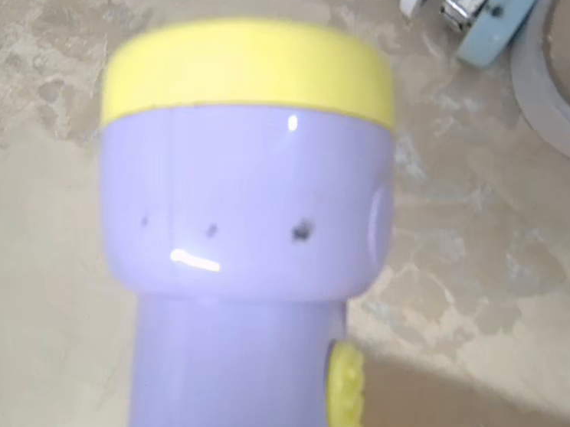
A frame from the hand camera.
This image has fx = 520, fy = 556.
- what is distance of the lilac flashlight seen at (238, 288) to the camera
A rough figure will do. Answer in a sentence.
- The lilac flashlight seen at (238, 288) appears at a camera distance of 7cm.
